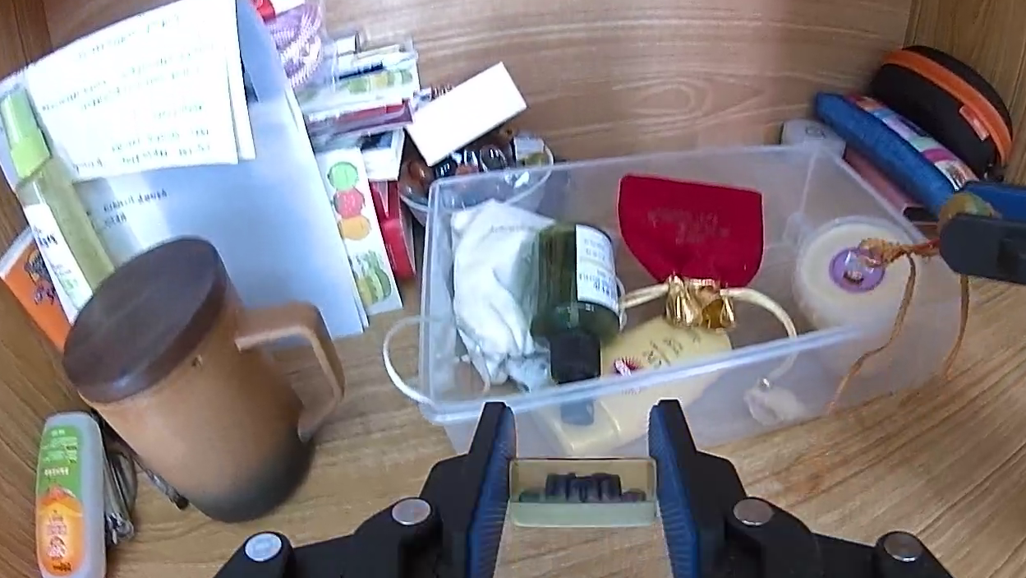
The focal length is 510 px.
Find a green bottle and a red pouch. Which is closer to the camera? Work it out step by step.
Green bottle: pixel (573, 312), depth: about 21.6 cm
Red pouch: pixel (697, 230), depth: about 25.1 cm
Compare the depths: 21.6 < 25.1
Answer: green bottle
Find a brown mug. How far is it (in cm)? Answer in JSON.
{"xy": [163, 349], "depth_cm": 12.7}
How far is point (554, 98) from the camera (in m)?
0.38
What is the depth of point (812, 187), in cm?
32.8
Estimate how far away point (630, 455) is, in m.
0.22
